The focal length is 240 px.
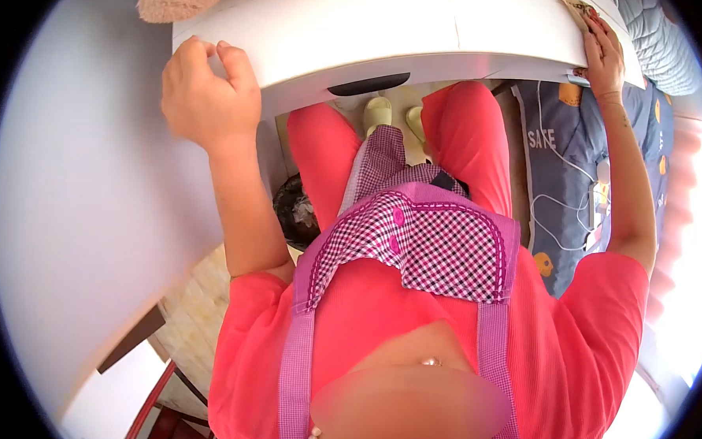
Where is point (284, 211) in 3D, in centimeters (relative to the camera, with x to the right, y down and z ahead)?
(-21.2, -2.4, 76.0)

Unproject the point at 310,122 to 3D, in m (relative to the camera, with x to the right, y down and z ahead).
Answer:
(-0.075, -0.175, 0.412)

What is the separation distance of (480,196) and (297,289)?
330 millimetres

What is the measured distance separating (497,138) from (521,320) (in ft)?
1.09

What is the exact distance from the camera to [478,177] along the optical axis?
0.37 meters

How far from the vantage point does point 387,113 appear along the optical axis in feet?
2.59

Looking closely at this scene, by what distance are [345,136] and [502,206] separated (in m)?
0.31

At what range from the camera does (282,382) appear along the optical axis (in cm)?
14.6

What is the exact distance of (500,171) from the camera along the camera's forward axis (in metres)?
0.36

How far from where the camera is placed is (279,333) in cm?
19.4

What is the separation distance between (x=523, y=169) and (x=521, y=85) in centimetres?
34.8

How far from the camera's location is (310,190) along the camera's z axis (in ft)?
1.54

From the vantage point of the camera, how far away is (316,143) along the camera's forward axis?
0.43 m

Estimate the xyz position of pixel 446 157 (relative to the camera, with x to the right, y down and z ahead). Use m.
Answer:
(0.183, -0.120, 0.431)

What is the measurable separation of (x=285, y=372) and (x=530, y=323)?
0.618 feet

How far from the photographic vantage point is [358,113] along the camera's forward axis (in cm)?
86.1

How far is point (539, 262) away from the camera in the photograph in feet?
2.50
